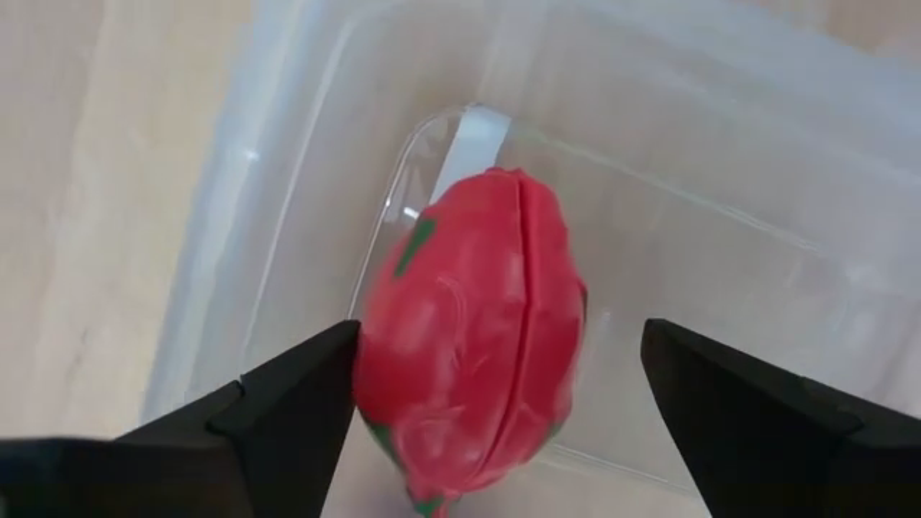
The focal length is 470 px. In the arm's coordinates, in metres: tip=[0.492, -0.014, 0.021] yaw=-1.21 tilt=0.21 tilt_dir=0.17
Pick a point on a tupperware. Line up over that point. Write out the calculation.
Tupperware: pixel (691, 100)
Going straight down, the gripper lands at: (507, 344)
Gap right in the picture ≈ 0.050 m
Gap up in the picture ≈ 0.059 m
Picture right, in the arm's axes = (cos(yaw), sin(yaw)) = (cos(-1.21), sin(-1.21)) = (0.353, -0.936)
Picture up, in the arm's axes = (-sin(yaw), cos(yaw)) = (0.936, 0.353)
Move = gap right × picture right + gap up × picture up = 0.050 × (0.353, -0.936) + 0.059 × (0.936, 0.353) = (0.073, -0.026) m
Goal = tip + move = (0.492, -0.014) + (0.073, -0.026) = (0.565, -0.040) m
Length of the move = √(0.073² + (-0.026)²) = 0.077 m
Already lined up (within 0.02 m)? 0.077 ≥ 0.02, so no
